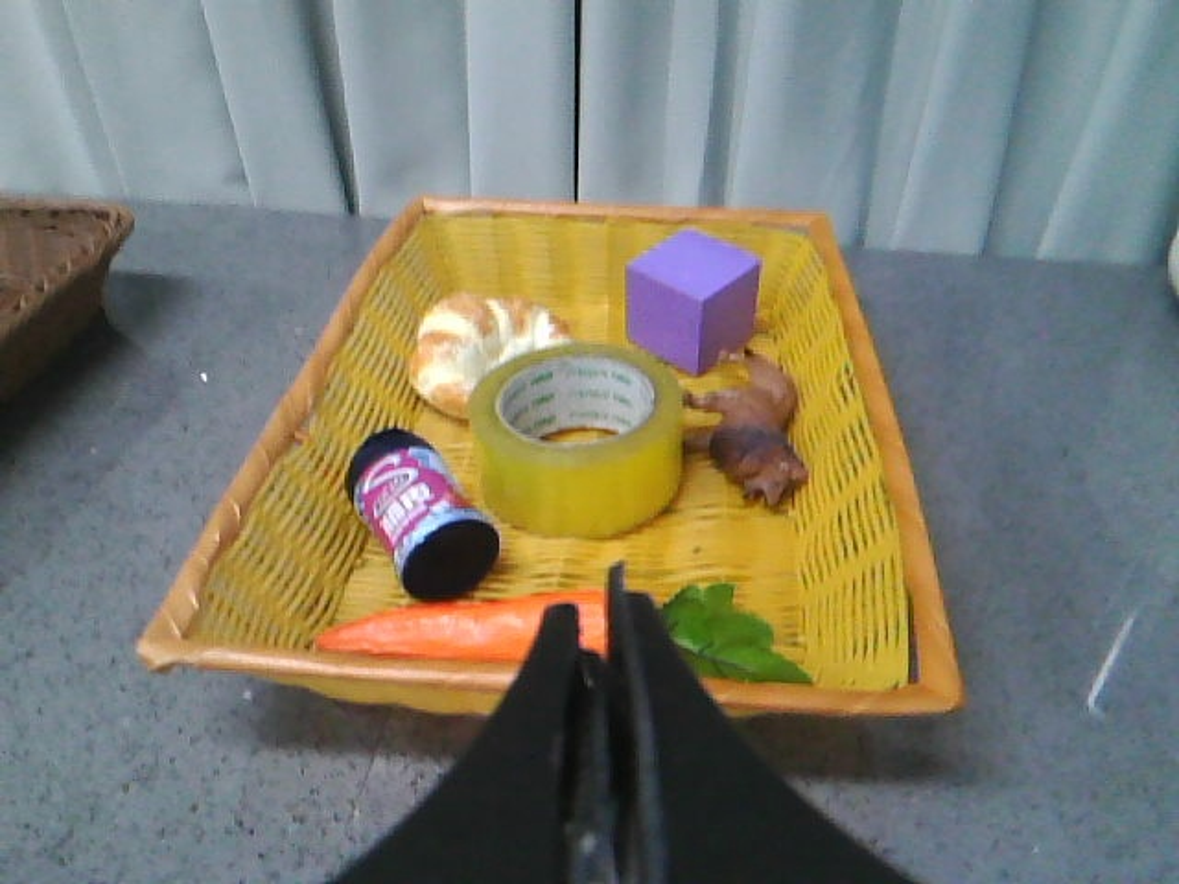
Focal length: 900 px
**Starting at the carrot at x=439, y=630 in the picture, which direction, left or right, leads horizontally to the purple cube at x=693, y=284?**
right

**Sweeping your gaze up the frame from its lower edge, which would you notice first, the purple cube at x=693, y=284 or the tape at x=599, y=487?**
the tape

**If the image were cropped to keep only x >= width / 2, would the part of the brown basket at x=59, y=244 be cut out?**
yes

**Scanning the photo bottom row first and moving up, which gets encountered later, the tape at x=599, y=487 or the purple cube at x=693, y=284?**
the purple cube

